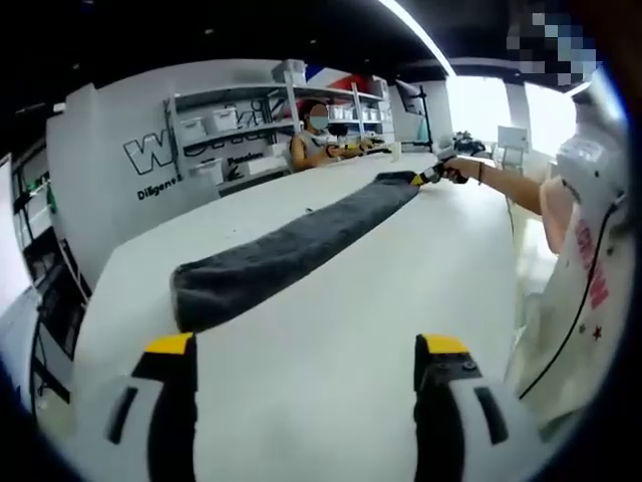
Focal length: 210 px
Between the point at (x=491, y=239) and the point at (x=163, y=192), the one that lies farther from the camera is the point at (x=163, y=192).
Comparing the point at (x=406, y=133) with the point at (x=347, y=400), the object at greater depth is the point at (x=406, y=133).
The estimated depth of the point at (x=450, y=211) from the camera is 43 centimeters.
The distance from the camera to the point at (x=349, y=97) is 390 centimeters.
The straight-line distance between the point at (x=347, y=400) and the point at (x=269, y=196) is 78 centimeters.
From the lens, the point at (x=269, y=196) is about 82 centimeters away.
